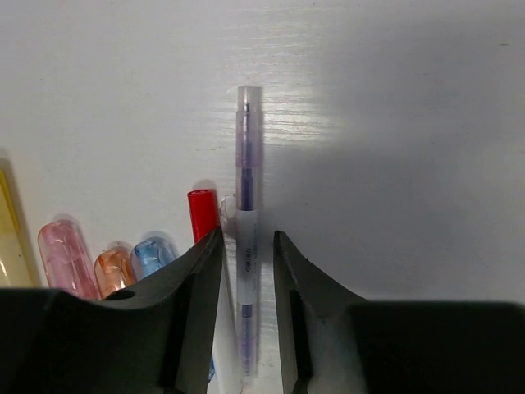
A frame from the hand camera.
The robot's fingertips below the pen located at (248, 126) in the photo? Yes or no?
yes
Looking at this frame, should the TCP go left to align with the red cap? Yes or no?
yes
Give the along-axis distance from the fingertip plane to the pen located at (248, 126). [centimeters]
3.2 centimetres
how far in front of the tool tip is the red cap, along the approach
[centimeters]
1.2 centimetres
